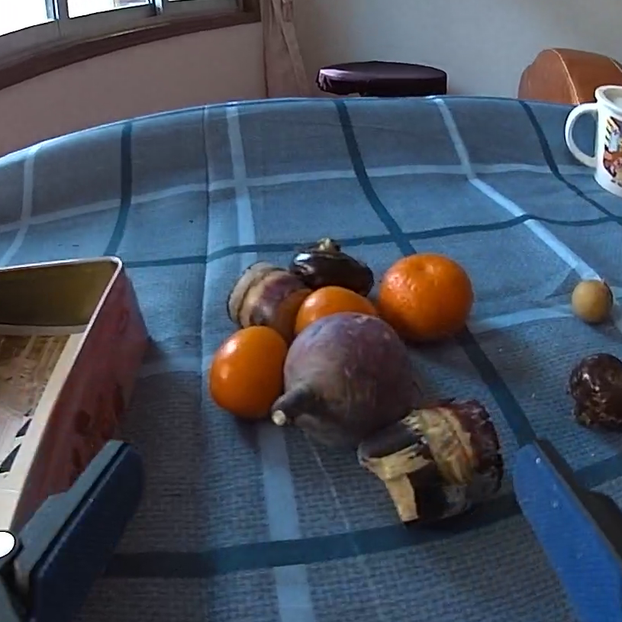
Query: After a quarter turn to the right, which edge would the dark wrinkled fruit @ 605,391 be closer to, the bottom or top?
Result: bottom
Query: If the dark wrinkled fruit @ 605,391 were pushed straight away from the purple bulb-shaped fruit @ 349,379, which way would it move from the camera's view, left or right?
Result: right
